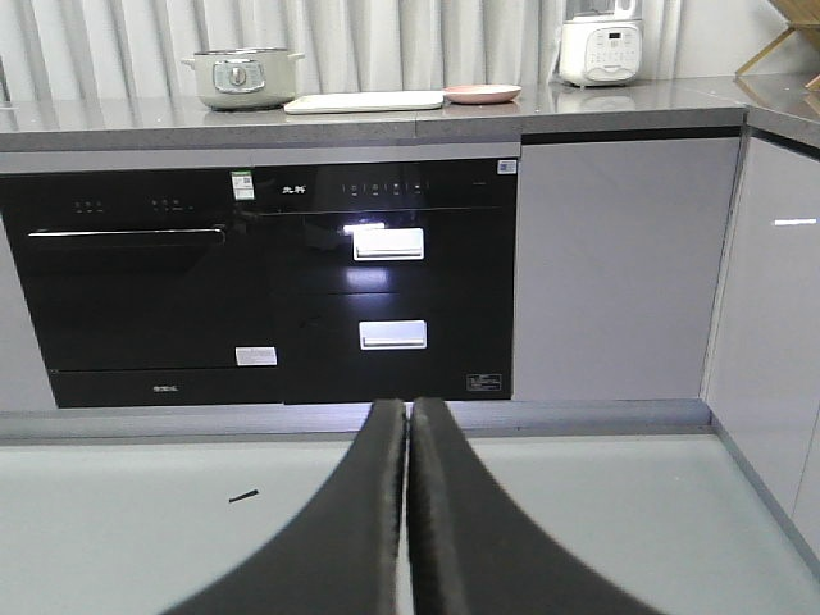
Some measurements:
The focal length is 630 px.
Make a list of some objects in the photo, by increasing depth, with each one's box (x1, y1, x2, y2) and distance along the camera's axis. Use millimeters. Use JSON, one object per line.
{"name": "pink plate", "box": [443, 85, 521, 105], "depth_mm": 1507}
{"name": "black built-in oven", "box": [0, 159, 516, 407], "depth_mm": 1508}
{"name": "silver cooking pot", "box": [181, 47, 304, 110], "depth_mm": 1521}
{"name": "white cutting board", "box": [284, 91, 443, 114], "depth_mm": 1563}
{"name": "white rice cooker", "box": [559, 0, 642, 87], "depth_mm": 1661}

